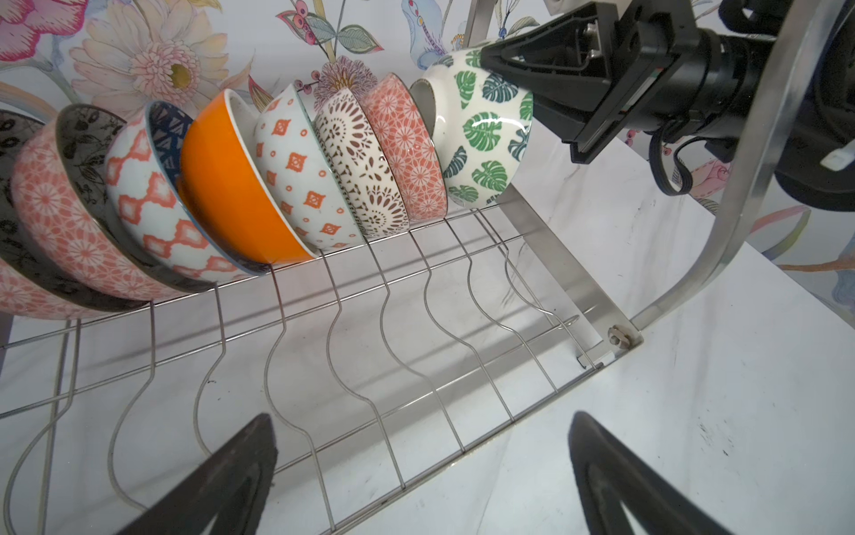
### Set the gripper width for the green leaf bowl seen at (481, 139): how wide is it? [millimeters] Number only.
67

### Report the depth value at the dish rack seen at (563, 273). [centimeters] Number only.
24.3

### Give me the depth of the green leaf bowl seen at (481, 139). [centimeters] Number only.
19.5

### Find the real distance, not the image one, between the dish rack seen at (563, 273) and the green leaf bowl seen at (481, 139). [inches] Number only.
4.8

